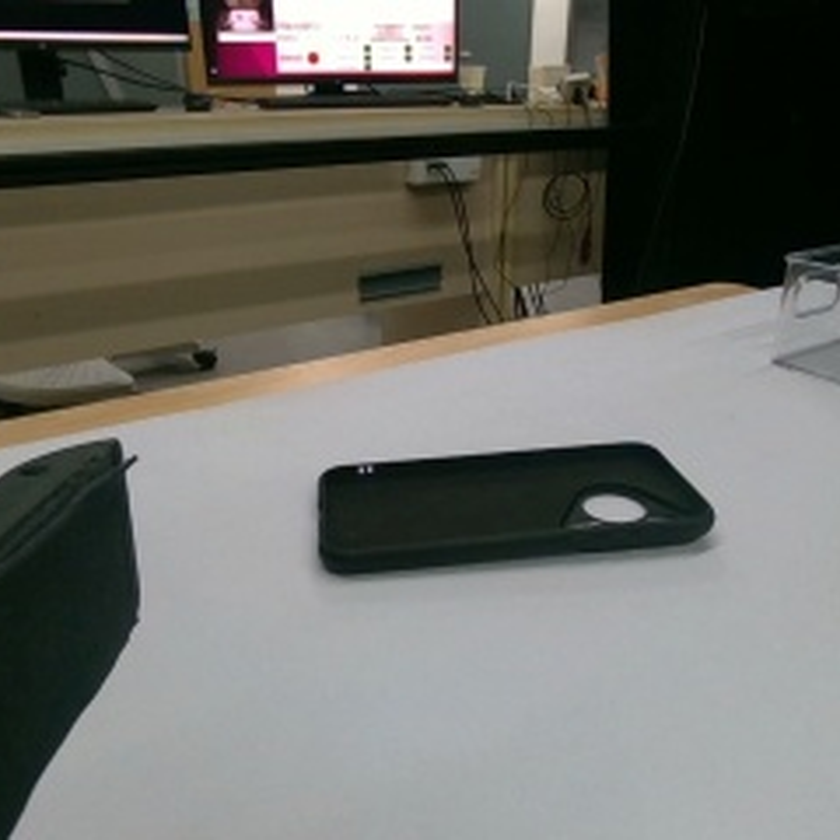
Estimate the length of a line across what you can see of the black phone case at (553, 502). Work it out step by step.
Physical span: about 17.0 cm
Opposite edges: (321, 521), (698, 491)
Apparent span = sqrt((698 - 321)^2 + (521 - 491)^2) = 378 px
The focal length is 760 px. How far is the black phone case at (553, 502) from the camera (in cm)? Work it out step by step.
Distance from the camera = focal length * physical span / apparent span = 760 * 17.0 / 378 = 34.2 cm
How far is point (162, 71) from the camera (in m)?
1.80
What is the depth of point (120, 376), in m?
1.94
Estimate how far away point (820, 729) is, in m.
0.23
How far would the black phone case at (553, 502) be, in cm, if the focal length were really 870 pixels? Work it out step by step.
Distance from the camera = focal length * physical span / apparent span = 870 * 17.0 / 378 = 39.1 cm
